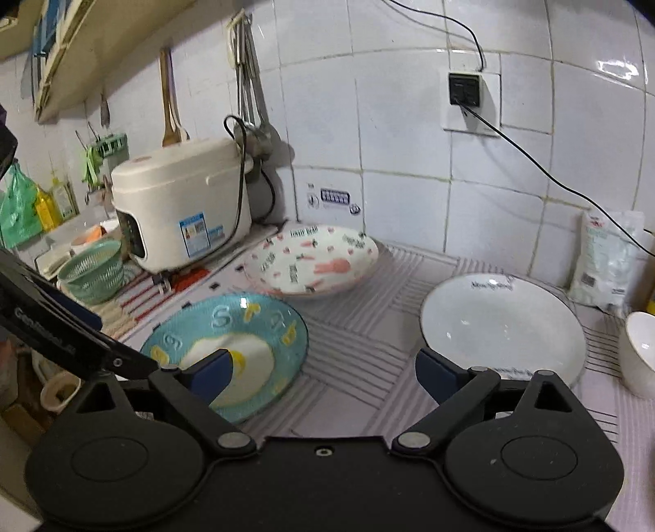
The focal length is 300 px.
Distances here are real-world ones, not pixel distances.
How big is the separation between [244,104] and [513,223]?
0.53 meters

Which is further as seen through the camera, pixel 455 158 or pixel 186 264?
pixel 186 264

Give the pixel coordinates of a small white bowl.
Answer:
(639, 354)

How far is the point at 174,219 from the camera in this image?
17.26 inches

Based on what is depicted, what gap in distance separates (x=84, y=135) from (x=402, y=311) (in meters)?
1.64

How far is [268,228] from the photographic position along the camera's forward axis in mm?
617

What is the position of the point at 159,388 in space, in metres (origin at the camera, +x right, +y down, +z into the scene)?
(-0.046, 0.030, 0.072)

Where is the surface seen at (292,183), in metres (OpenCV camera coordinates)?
(-0.060, -0.194, 0.579)

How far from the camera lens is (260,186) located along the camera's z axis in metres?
0.60

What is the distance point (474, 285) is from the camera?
0.34m

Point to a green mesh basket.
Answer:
(94, 269)

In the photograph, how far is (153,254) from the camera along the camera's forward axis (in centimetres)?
45.2

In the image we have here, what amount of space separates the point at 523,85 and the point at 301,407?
46.7cm

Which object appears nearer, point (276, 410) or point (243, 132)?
point (276, 410)

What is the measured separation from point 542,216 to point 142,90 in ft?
3.55

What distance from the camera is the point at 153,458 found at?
0.146 feet

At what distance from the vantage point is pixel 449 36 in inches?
11.07

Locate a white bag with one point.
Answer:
[606, 262]

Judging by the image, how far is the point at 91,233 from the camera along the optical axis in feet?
1.81

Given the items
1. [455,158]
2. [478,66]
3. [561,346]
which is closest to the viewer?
[561,346]

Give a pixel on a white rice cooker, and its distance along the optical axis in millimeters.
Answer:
(179, 204), 432 millimeters
